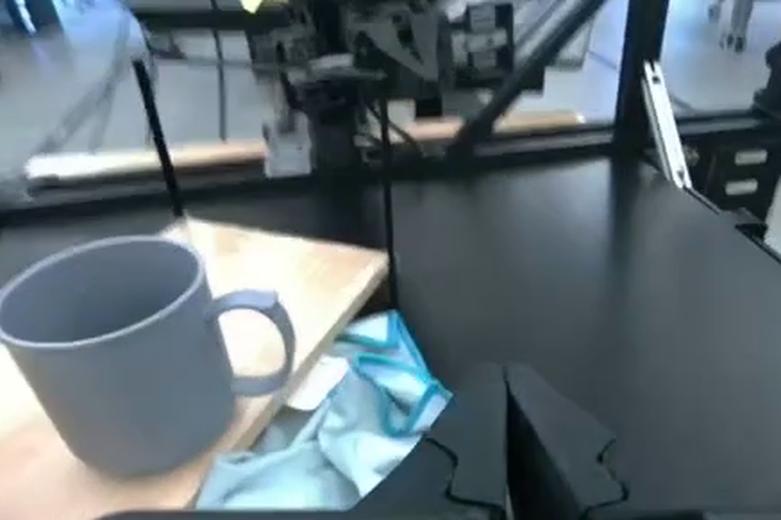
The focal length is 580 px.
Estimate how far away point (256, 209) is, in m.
0.61
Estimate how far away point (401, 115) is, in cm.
91.3
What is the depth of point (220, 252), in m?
0.46
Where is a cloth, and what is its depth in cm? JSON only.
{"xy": [327, 451], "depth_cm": 31.5}
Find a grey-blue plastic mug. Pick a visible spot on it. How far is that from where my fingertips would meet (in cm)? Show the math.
Where the fingertips would meet: pixel (503, 395), depth ≈ 11.0 cm
Grey-blue plastic mug: pixel (106, 315), depth ≈ 28.8 cm
Forward = object depth − fingertip depth = 28.8 − 11.0 = 17.8 cm
Right of the fingertips ≈ -18.2 cm
Down from the fingertips ≈ -0.8 cm
Total distance = √(forward² + right² + down²) = √(17.8² + (-18.2)² + (-0.8)²) = 25.5 cm
